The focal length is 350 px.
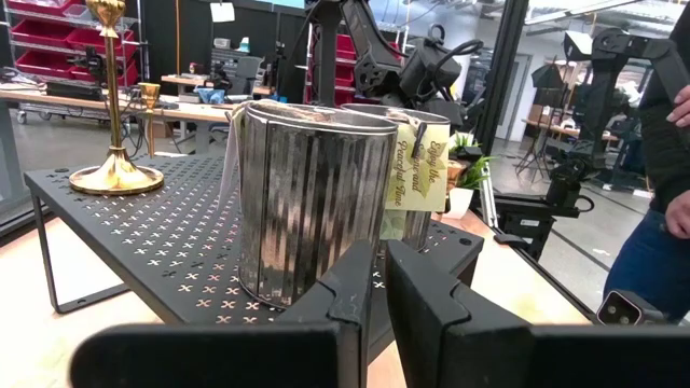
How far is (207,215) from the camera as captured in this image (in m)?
0.256

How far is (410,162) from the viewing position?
214 mm

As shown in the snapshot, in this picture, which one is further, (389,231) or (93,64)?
(93,64)

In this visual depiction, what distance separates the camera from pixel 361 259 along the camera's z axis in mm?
88

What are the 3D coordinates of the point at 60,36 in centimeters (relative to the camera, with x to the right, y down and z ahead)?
(-296.7, -166.6, 357.0)

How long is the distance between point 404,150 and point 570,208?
0.798 m

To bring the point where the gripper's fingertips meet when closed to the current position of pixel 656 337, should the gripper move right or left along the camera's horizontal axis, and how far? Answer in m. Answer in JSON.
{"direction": "right", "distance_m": 0.021}

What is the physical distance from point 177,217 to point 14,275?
27.2cm

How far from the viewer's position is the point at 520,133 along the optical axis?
4144 millimetres

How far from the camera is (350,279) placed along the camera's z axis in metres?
0.077

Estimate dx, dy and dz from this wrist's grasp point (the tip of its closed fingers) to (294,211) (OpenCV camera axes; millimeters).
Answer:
(-34, -13, 47)

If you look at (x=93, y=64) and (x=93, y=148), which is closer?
(x=93, y=64)

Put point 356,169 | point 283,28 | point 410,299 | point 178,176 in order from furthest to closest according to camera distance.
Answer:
point 283,28 → point 178,176 → point 356,169 → point 410,299

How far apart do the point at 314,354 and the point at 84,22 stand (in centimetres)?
478.6

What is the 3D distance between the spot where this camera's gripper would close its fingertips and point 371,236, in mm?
62

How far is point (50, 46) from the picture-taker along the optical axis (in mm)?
3531

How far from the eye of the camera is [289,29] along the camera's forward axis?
4.031 meters

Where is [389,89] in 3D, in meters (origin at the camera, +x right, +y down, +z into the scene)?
(0.065, -0.166, 0.539)

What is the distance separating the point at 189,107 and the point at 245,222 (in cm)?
232.4

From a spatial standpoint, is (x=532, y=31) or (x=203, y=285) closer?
(x=203, y=285)

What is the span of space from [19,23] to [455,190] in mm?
4805

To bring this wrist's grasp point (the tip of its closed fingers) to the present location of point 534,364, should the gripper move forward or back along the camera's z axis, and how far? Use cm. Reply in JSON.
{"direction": "back", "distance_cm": 7.4}

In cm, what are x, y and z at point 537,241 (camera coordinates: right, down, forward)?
(45.8, 10.8, 83.9)

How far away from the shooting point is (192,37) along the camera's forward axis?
371.8cm

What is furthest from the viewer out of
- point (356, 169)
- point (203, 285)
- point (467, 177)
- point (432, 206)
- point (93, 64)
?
point (93, 64)

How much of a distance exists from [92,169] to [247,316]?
0.753 ft

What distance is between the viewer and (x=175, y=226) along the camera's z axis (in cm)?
23.4
